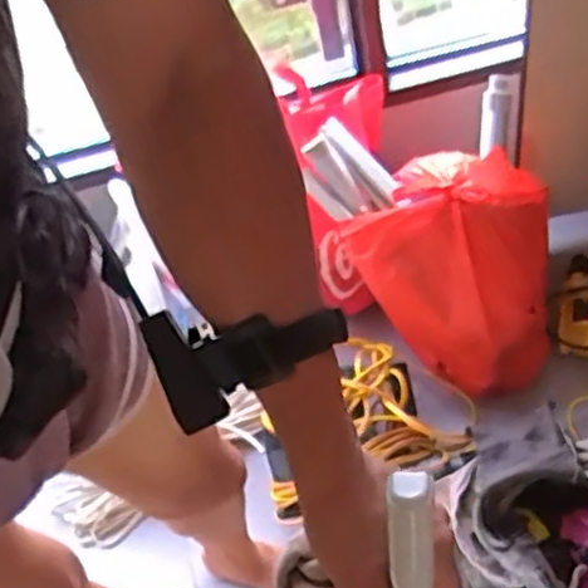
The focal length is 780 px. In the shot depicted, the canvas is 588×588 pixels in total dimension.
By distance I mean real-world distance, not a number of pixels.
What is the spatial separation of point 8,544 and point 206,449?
182 mm

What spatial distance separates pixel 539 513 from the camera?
1.088 m

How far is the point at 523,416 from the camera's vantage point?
3.551 ft

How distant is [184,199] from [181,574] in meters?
1.090

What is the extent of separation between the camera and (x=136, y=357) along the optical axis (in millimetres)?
631

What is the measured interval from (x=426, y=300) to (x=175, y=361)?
779 millimetres

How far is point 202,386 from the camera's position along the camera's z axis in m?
0.456

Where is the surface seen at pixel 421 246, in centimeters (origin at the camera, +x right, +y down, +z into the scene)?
(19.3, -6.8, 117.8)

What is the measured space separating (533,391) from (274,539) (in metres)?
0.461

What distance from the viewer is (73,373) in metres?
0.498

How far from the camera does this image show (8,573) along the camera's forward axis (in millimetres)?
655

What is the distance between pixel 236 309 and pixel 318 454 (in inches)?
3.71

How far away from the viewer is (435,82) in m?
1.285

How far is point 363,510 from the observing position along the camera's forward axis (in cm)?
43.7

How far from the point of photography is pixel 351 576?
0.444 m

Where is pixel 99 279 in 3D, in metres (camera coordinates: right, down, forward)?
(-0.131, -0.006, 0.580)

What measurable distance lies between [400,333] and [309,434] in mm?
826

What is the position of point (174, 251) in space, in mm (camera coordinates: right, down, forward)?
(-60, -19, 433)
